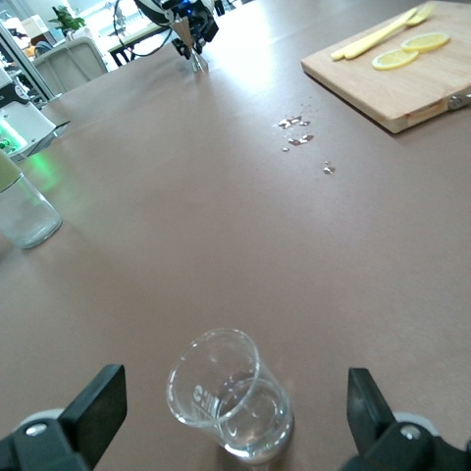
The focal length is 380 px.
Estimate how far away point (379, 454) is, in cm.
9.1
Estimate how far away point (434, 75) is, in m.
0.42
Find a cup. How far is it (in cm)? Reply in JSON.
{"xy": [225, 392], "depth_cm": 22.8}
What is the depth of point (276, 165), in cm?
43.4
